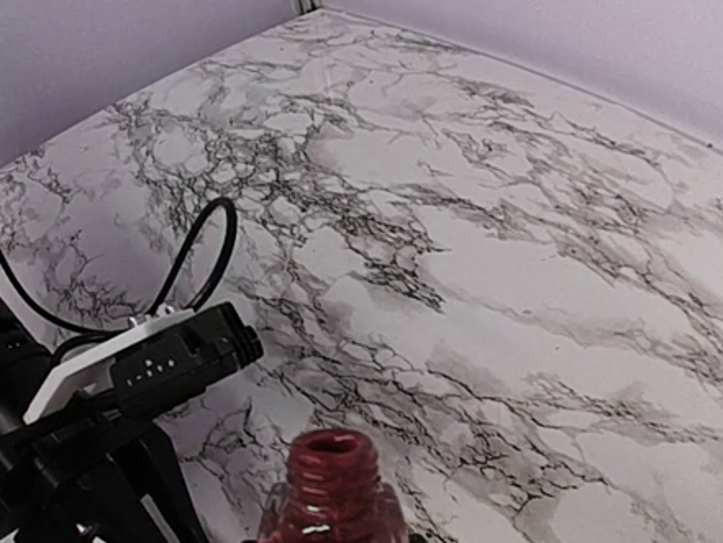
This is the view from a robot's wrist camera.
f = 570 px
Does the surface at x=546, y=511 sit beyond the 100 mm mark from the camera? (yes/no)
yes
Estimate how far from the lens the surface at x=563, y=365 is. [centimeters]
32.3 cm from the camera.
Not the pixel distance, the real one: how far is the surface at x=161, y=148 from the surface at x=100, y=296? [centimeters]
Around 21.3 cm, point to point.
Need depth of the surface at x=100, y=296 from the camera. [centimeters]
Approximately 41.3 cm.
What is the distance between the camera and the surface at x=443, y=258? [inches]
About 15.6 in.
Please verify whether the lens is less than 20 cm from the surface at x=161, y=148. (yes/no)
no
